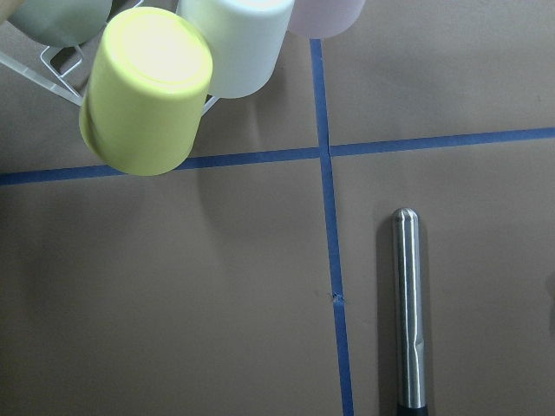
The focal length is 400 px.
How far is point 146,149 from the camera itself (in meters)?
0.24

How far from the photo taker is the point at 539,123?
372mm

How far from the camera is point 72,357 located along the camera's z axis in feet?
1.16

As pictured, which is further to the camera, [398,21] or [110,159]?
[398,21]

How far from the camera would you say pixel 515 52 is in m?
0.37

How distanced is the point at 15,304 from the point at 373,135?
0.35 meters

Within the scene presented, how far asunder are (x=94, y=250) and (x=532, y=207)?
399 millimetres

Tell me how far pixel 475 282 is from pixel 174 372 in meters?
0.28

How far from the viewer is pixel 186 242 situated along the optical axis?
1.175ft

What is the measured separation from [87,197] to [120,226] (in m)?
0.04

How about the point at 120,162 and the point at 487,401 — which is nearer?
the point at 120,162

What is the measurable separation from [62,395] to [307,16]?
370mm

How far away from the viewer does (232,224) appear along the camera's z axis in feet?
1.18

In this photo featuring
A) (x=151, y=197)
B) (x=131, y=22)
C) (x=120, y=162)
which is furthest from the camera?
(x=151, y=197)

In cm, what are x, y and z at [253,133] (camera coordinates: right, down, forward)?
(-2.2, -6.9, 36.0)

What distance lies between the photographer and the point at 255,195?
0.36m

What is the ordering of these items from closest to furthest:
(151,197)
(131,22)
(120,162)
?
1. (131,22)
2. (120,162)
3. (151,197)

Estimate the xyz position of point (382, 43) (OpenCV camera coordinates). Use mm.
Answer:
(95, -151, 365)

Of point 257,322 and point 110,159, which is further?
point 257,322

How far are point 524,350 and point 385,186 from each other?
0.20 m

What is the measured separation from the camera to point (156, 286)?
35.7cm

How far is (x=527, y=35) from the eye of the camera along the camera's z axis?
1.217 feet

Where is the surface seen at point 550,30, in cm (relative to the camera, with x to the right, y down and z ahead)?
(25.3, -16.7, 37.2)
